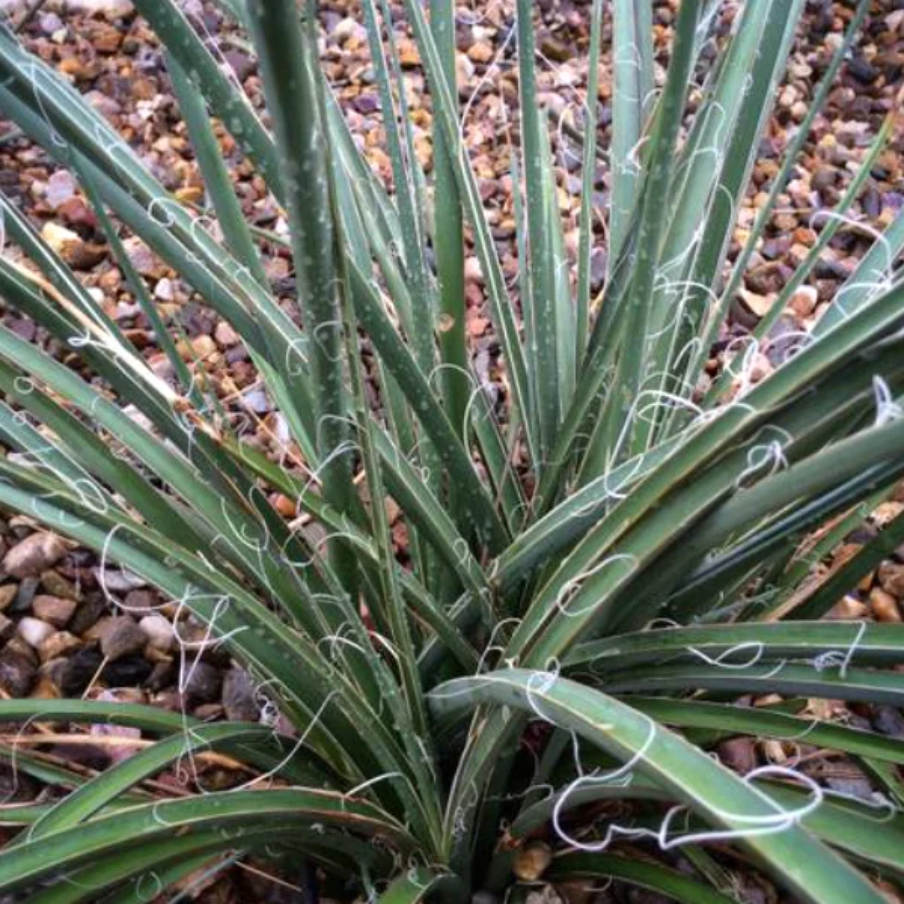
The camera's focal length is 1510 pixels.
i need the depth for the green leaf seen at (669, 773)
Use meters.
approx. 0.643 m

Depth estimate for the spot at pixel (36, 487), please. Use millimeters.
approx. 873 mm

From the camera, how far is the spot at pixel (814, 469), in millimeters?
approx. 680 mm

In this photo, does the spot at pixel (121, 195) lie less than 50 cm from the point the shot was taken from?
no

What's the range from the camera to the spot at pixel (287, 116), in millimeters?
approx. 642 mm

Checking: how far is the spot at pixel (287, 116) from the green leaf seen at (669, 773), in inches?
approx. 12.8 in

